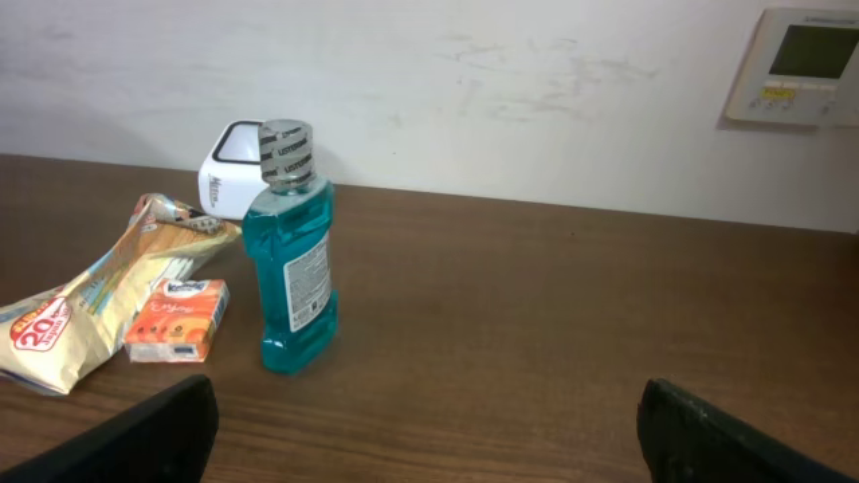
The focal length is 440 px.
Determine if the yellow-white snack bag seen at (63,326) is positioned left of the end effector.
yes
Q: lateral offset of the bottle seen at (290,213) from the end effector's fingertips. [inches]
3.3in left
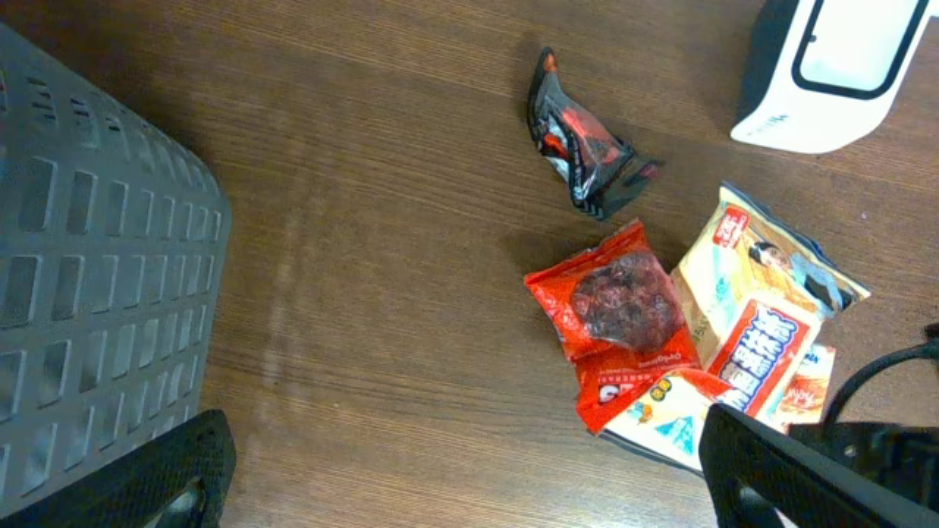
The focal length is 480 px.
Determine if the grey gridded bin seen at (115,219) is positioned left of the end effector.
yes
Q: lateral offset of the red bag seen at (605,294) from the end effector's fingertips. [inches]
3.9in right
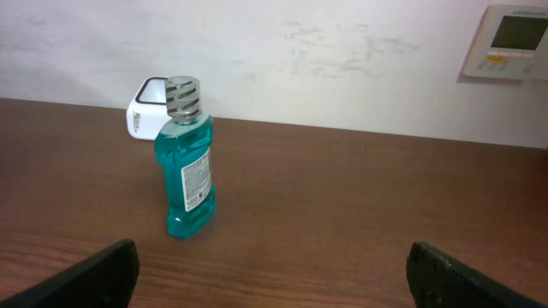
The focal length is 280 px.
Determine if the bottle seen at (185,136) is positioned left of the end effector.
yes
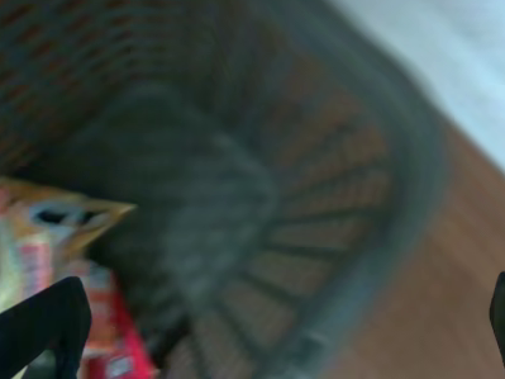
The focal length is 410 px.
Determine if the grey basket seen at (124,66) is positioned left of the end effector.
yes
